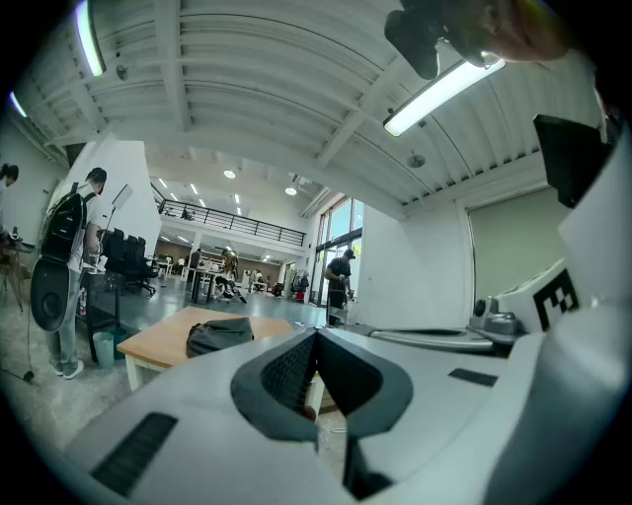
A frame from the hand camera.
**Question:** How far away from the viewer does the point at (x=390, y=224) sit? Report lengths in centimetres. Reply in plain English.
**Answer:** The point at (x=390, y=224) is at a depth of 305.4 cm.

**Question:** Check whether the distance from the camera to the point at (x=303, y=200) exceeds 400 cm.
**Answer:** Yes.

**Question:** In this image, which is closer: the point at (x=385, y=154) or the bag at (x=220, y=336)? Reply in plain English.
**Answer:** Of the two, the point at (x=385, y=154) and the bag at (x=220, y=336), the one nearest the camera is the bag at (x=220, y=336).

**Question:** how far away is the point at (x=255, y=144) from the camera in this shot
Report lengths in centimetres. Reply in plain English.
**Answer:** Looking through the camera, the point at (x=255, y=144) is about 160.9 cm away.

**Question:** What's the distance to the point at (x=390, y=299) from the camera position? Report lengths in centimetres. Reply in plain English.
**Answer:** Measured from the camera, the point at (x=390, y=299) is 267.2 cm away.

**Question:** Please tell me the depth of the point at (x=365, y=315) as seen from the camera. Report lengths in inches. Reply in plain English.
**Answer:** Relative to the camera, the point at (x=365, y=315) sits at a depth of 123.4 in.

